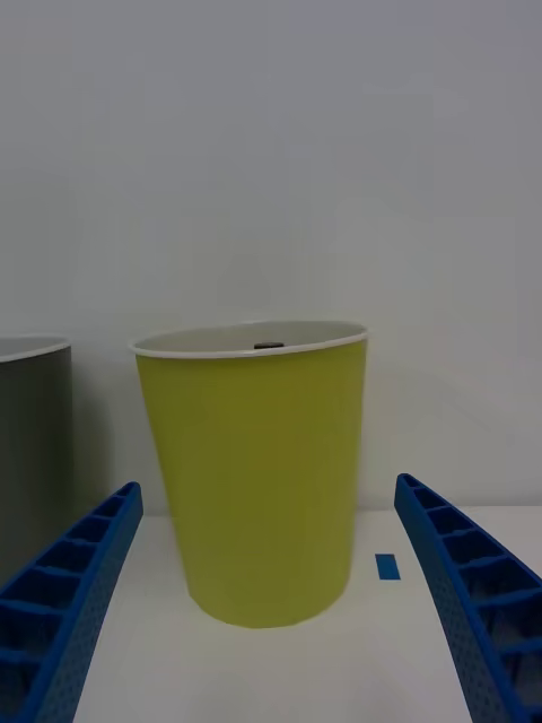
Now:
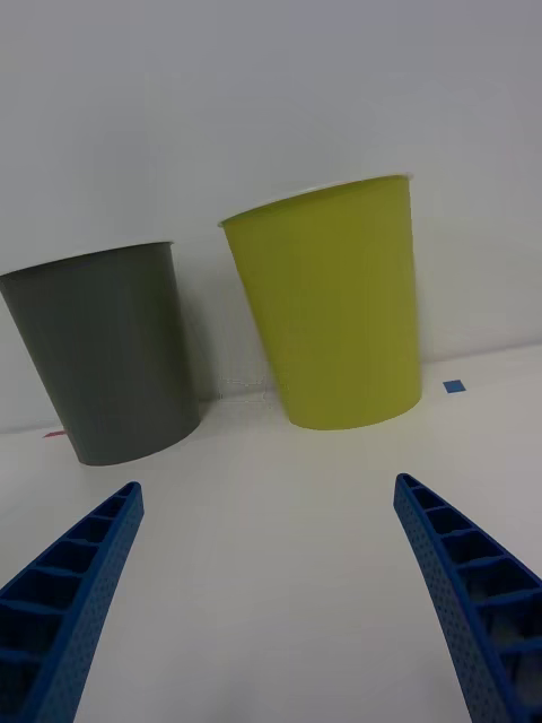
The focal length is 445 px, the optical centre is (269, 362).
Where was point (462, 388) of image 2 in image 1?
[396, 573]
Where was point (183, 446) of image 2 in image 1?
hidden
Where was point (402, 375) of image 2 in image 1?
[332, 567]
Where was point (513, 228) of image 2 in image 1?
[470, 381]
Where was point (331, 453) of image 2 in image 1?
[230, 686]
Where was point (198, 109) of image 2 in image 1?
[132, 188]
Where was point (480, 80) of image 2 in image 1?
[454, 223]
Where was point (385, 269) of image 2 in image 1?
[328, 450]
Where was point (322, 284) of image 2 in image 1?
[247, 463]
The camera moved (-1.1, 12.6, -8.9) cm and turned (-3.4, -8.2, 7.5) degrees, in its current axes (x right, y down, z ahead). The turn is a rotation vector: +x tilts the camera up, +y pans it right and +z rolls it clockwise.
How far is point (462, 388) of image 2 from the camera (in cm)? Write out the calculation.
Same point in image 1: (396, 573)
Lens distortion: small
Without the rotation = (396, 573) rotated by (3.4, 8.2, -7.5) degrees = (490, 530)
Shift in y = 530 - 388 = 142 px
Pixels from centre = 530 - 362 = 168 px
Depth = (focal length * move down - pixels from centre * move ahead) / shift = (445 * 12.6 - 168 * (-8.9)) / 142 = (5607 - (-1495.2)) / 142 = 7102.2 / 142 = 50.0 cm
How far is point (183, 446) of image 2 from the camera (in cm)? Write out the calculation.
Same point in image 1: hidden, so can't triangulate
Estimated depth ≈ 51.1 cm
